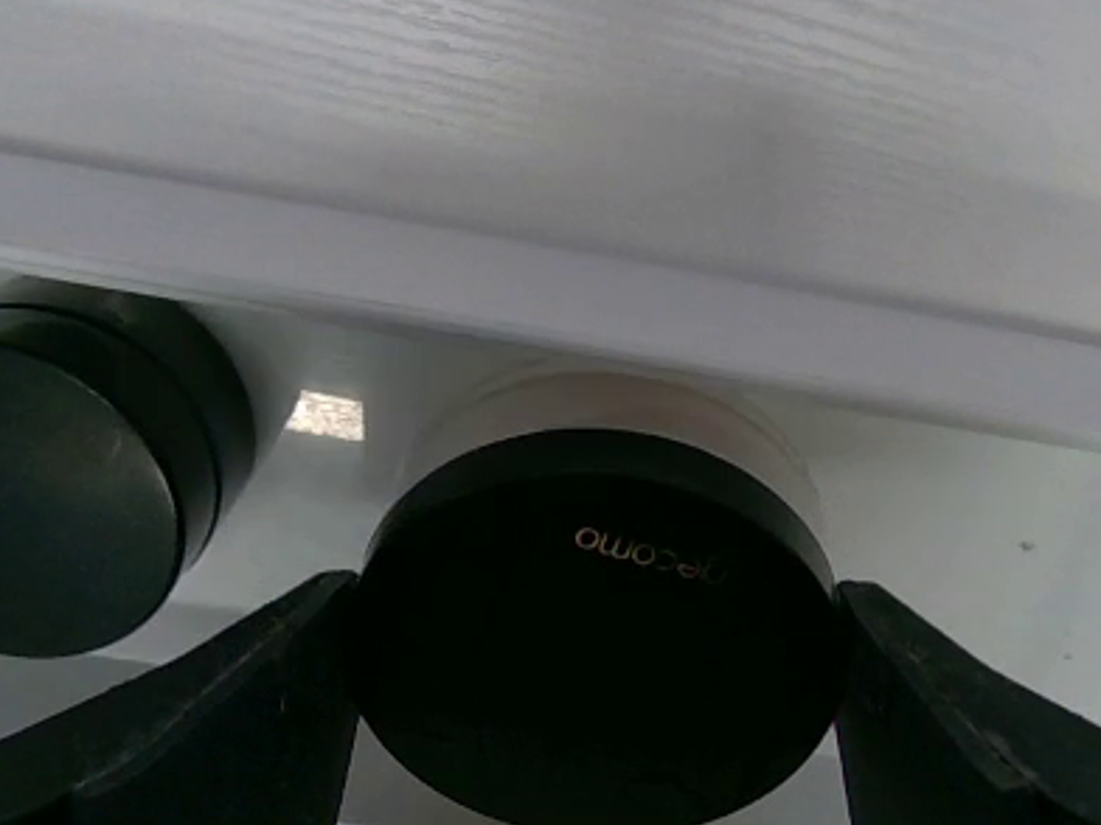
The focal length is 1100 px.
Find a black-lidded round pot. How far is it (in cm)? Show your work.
Location: (599, 629)
Edges: (352, 634), (841, 634)
Size in the image = 841 − 352 = 489 px
True size ≈ 6.1 cm
Distance = focal length × true size ÷ size in the image = 1100 × 6.1 ÷ 489 = 13.7 cm
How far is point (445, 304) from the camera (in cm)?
13.4
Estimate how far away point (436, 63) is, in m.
0.151
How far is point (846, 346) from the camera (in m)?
0.150
